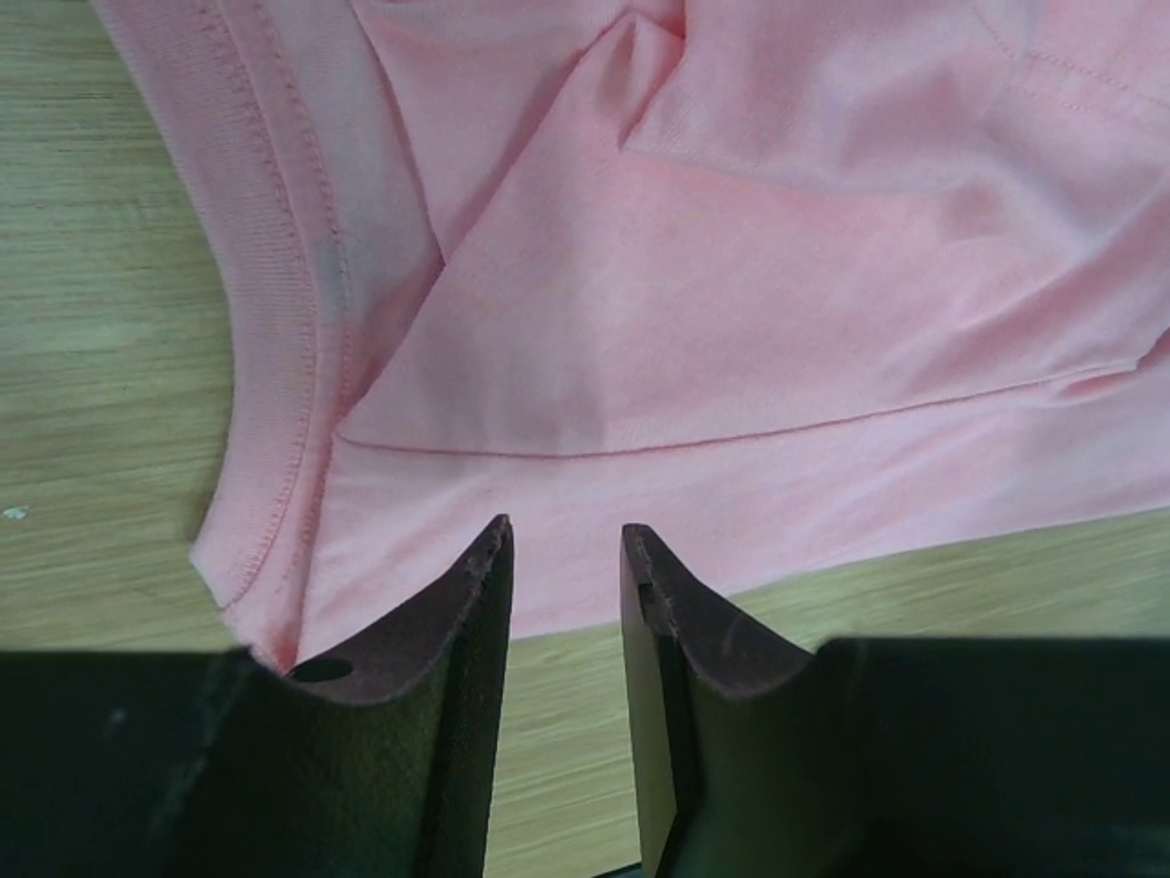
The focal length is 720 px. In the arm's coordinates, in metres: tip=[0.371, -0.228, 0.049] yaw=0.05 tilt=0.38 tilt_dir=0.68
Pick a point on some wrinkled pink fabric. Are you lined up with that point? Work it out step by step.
Wrinkled pink fabric: pixel (790, 284)
Where the gripper would land: (537, 457)
Error right in the image ≈ 0.061 m
Error up in the image ≈ 0.035 m
Image right, in the arm's axes = (cos(yaw), sin(yaw)) = (cos(0.05), sin(0.05)) = (0.999, 0.050)
Image up, in the arm's axes = (-sin(yaw), cos(yaw)) = (-0.050, 0.999)
Move = error right · image right + error up · image up = 0.061 · (0.999, 0.050) + 0.035 · (-0.050, 0.999) = (0.059, 0.038) m
Goal = tip + move = (0.371, -0.228) + (0.059, 0.038) = (0.430, -0.190) m
Distance to move = √(0.059² + 0.038²) = 0.070 m
Lined up (within 0.02 m)? 0.070 ≥ 0.02, so no
